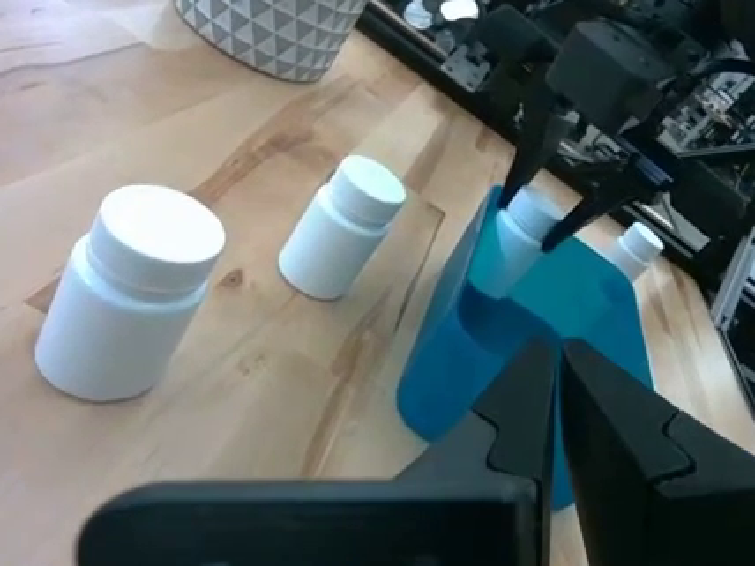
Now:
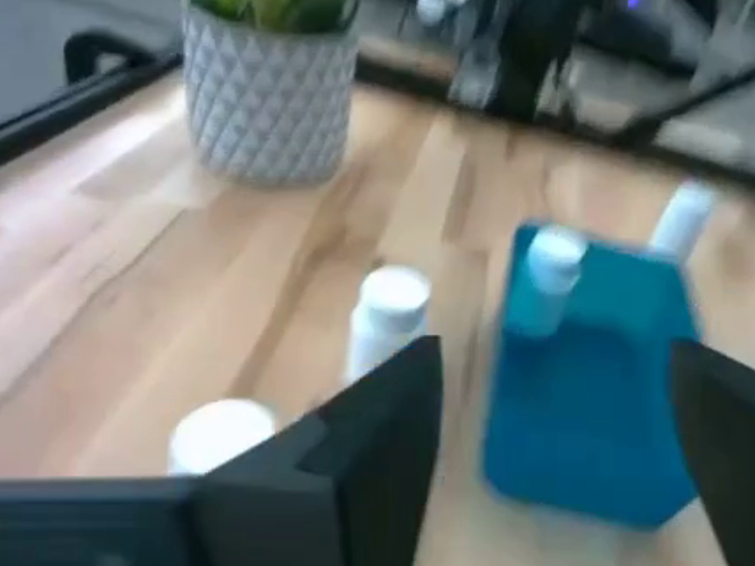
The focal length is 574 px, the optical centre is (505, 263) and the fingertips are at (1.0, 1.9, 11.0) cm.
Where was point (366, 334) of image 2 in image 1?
[326, 213]
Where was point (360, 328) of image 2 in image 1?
[321, 206]
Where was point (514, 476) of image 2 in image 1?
[422, 417]
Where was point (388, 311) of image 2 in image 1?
[363, 194]
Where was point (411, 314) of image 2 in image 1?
[387, 208]
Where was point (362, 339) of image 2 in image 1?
[320, 218]
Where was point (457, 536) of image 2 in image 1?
[355, 450]
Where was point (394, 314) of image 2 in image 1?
[368, 200]
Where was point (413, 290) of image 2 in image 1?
[393, 185]
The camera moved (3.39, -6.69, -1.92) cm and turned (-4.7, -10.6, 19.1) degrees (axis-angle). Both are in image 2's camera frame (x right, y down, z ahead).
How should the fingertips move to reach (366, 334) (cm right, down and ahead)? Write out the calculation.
In image 1: (326, 213)
Lens distortion: small
Corrected for the turn = (326, 213) rotated by (4.7, 10.6, -19.1) degrees = (421, 211)
Parallax in y = 211 - 334 = -123 px
Pixels from centre = 211 - 263 = -52 px
Depth = (focal length * move down - pixels from centre * move ahead) / parallax = (574 * (-6.69) - (-52) * (-1.92)) / (-123) = (-3840.06 - 99.84) / (-123) = -3939.9 / (-123) = 32.0 cm
Right of the camera = (x - centre x) * depth / focal length = (366 - 505) * 32.0 / 574 = -7.7 cm
Down from the camera = (y - centre y) * depth / focal length = (334 - 263) * 32.0 / 574 = 4.0 cm
Offset = (right, down, depth) - fingertips = (-7.7, 4.0, 32.0) - (1.0, 1.9, 11.0) = (-8.7, 2.1, 21.0) cm
Would closing now pinch that exact spot? no
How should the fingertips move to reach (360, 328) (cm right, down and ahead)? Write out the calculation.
In image 1: (321, 206)
Lens distortion: small
Corrected for the turn = (321, 206) rotated by (4.7, 10.6, -19.1) degrees = (414, 206)
Parallax in y = 206 - 328 = -122 px
Pixels from centre = 206 - 263 = -57 px
Depth = (focal length * move down - pixels from centre * move ahead) / parallax = (574 * (-6.69) - (-57) * (-1.92)) / (-122) = (-3840.06 - 109.44) / (-122) = -3949.5 / (-122) = 32.4 cm
Right of the camera = (x - centre x) * depth / focal length = (360 - 505) * 32.4 / 574 = -8.2 cm
Down from the camera = (y - centre y) * depth / focal length = (328 - 263) * 32.4 / 574 = 3.7 cm
Offset = (right, down, depth) - fingertips = (-8.2, 3.7, 32.4) - (1.0, 1.9, 11.0) = (-9.2, 1.8, 21.4) cm
Would closing now pinch that exact spot? no
